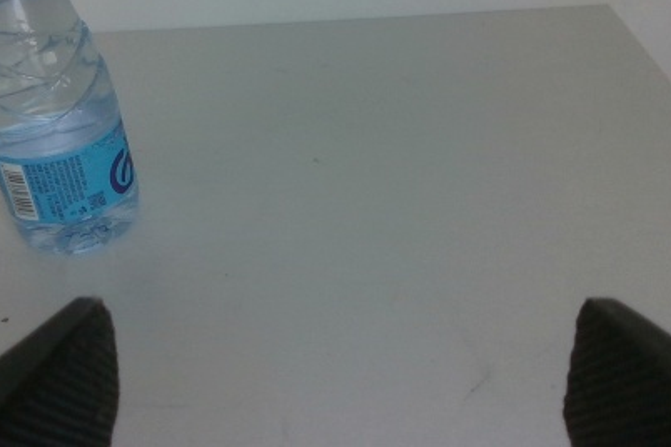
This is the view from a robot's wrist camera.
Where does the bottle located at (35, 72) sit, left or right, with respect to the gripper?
left

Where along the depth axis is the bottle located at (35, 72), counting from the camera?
33.6 cm

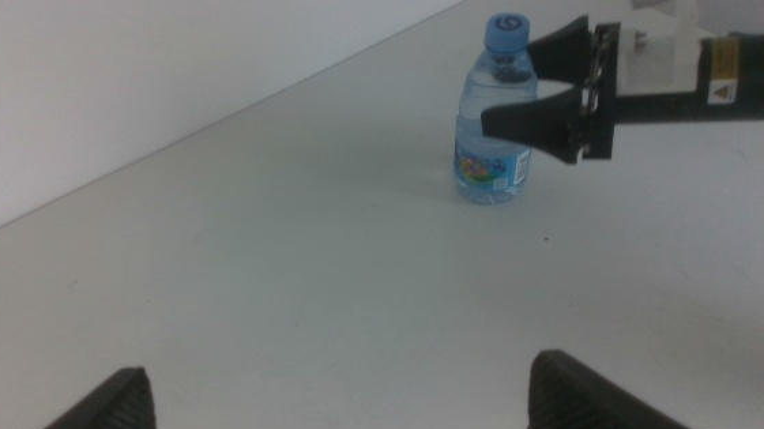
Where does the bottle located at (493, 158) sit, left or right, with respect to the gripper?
right

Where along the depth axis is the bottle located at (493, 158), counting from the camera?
50.9 cm

